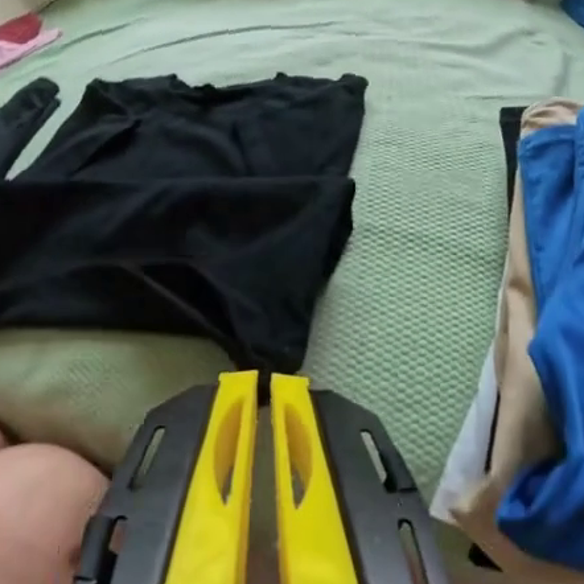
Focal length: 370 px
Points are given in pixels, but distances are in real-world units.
distance from the spot at pixel (52, 341) to the spot at pixel (521, 305)? Roughly is fine. Use a full sentence. From the spot at pixel (52, 341) to the spot at pixel (521, 305) it is 39 cm.
Distance of the spot at pixel (469, 434) from the lens? Roughly is fine. Use a full sentence. The camera sees the spot at pixel (469, 434) at a depth of 24 cm.
As seen in the photo, which lies farther from the camera: the spot at pixel (299, 102) or the spot at pixel (418, 414)? Use a full sentence. When the spot at pixel (299, 102) and the spot at pixel (418, 414) are compared by camera distance, the farther is the spot at pixel (299, 102).
If you measured from the camera, would the spot at pixel (52, 341) or the spot at pixel (521, 305) be closer? Use a full sentence. Between the spot at pixel (52, 341) and the spot at pixel (521, 305), the one closer to the camera is the spot at pixel (521, 305).
